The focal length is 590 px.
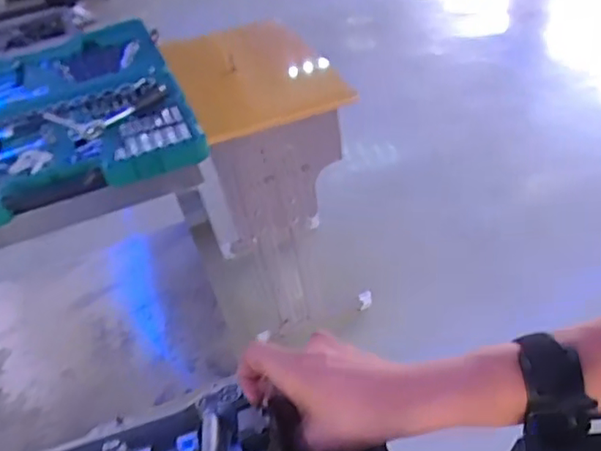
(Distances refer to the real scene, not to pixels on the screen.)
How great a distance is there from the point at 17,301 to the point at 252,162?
3.027ft

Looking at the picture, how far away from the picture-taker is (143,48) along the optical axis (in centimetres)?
144.8

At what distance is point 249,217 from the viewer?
152.4 centimetres

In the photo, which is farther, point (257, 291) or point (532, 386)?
point (257, 291)

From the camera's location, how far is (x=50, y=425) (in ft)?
5.08

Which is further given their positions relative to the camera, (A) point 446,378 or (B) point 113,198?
(B) point 113,198

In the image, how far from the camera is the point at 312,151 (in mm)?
1403

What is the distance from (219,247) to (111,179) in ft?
1.57

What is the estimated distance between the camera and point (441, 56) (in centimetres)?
266.4

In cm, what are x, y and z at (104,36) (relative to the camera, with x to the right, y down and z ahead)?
(-47.0, -45.9, 157.8)

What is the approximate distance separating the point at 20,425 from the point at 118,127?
0.82m

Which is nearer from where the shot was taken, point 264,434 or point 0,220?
point 264,434

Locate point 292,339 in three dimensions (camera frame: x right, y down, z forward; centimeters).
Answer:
(-1.9, 33.3, 170.4)

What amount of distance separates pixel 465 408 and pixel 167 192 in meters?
0.91

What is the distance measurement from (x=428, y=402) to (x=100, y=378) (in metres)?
1.48

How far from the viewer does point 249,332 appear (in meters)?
1.64

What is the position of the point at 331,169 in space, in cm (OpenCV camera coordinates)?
(8.6, -14.0, 151.0)

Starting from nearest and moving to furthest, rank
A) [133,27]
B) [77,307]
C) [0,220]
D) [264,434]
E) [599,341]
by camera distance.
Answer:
[599,341], [264,434], [0,220], [133,27], [77,307]

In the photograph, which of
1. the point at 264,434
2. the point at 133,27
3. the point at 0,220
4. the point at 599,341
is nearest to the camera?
the point at 599,341

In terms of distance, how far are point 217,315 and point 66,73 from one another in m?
0.68

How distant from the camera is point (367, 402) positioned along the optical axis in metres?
0.36

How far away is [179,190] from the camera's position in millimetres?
1180

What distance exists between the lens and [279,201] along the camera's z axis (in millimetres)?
1508
